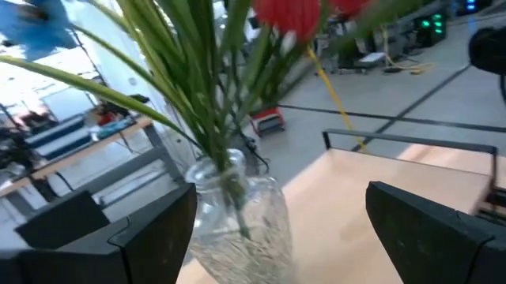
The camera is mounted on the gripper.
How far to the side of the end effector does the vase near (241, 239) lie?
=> 0.020 meters left
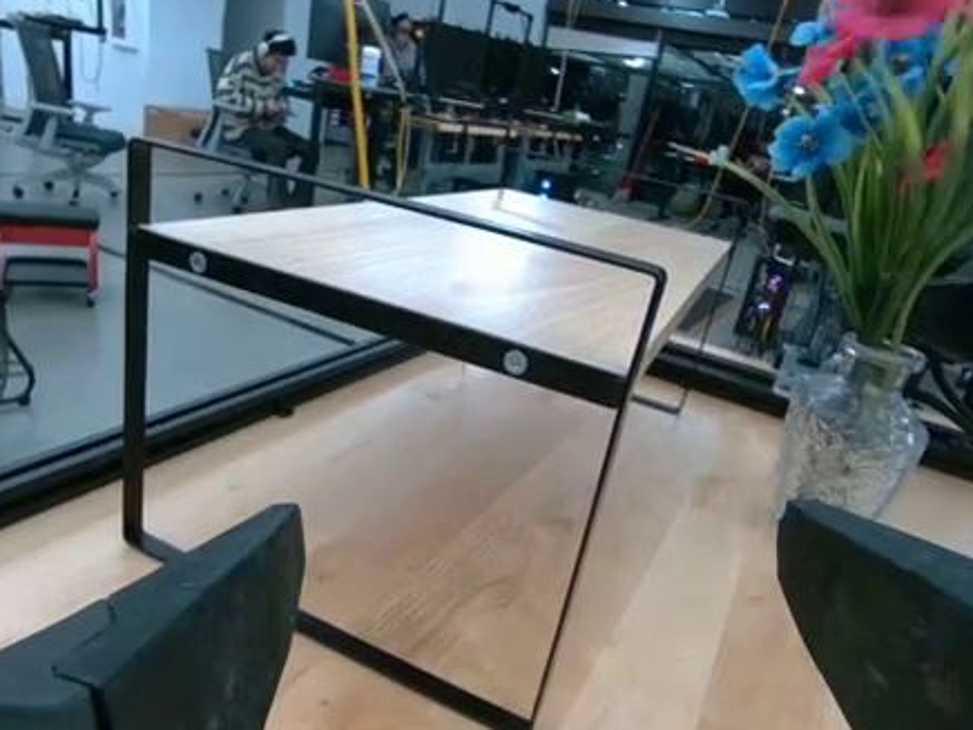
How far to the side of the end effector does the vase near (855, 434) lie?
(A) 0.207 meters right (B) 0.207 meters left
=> (A)
